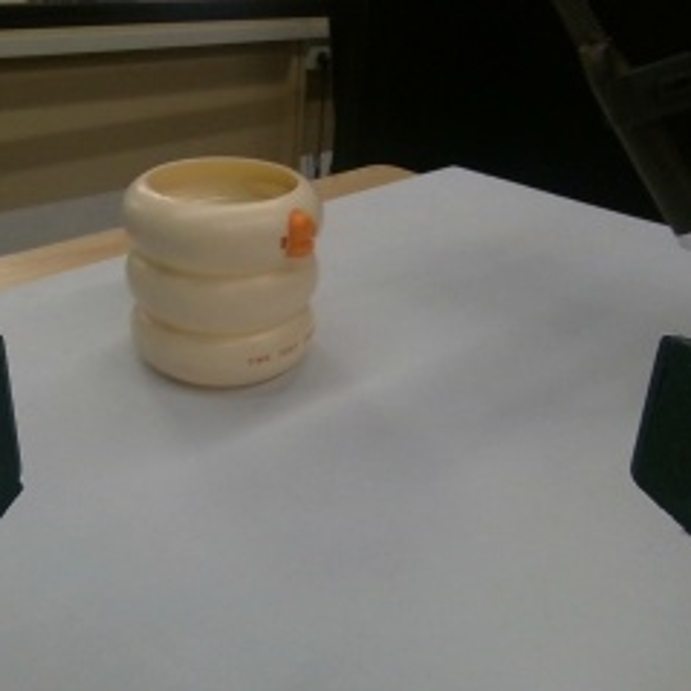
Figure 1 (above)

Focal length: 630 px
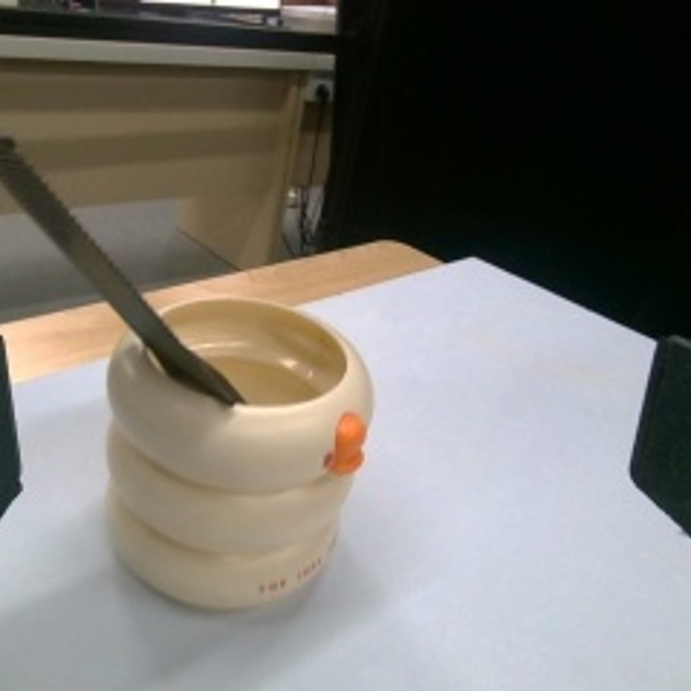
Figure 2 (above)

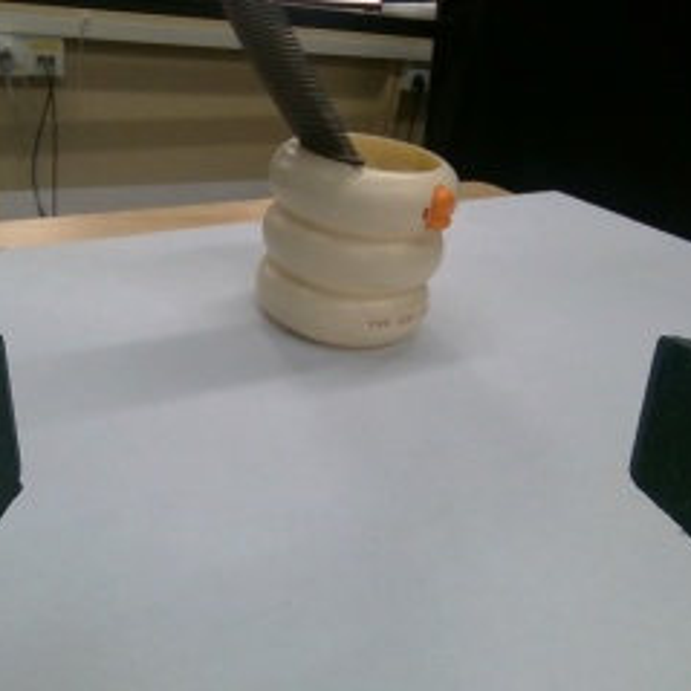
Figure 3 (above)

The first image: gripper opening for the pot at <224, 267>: 4 inches
